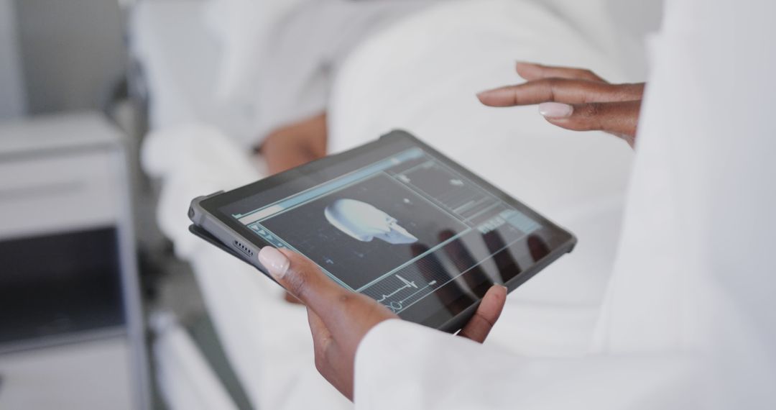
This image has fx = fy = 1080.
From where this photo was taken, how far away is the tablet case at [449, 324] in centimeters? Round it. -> 71 cm.
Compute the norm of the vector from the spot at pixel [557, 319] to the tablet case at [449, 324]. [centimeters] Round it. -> 20 cm.
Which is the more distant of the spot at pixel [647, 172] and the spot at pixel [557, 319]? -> The spot at pixel [557, 319].
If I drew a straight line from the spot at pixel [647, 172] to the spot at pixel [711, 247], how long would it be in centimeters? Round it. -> 6 cm.
